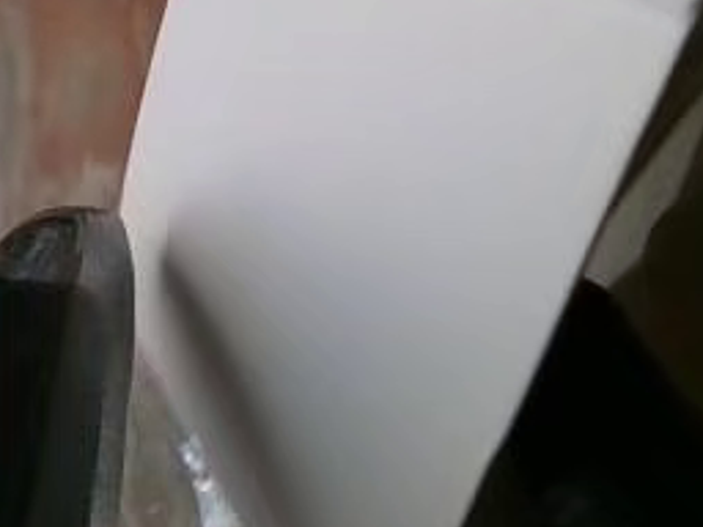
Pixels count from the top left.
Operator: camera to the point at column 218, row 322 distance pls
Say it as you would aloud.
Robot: Four inches
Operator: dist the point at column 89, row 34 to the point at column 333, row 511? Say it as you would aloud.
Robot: Eight inches
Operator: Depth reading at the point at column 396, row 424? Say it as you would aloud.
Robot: Three inches
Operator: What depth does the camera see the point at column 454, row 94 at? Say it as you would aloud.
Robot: Three inches
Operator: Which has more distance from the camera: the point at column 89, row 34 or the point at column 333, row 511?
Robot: The point at column 89, row 34
